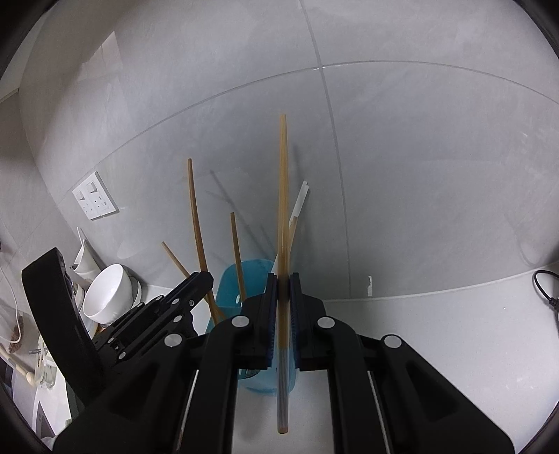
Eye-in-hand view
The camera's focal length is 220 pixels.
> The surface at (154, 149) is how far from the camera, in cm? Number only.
21.8
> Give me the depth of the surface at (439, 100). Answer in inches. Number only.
5.0
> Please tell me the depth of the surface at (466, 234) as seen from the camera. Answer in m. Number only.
0.208
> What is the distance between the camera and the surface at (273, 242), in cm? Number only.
28.1
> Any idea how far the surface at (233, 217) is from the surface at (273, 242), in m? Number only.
0.062
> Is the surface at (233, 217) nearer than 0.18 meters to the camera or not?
no
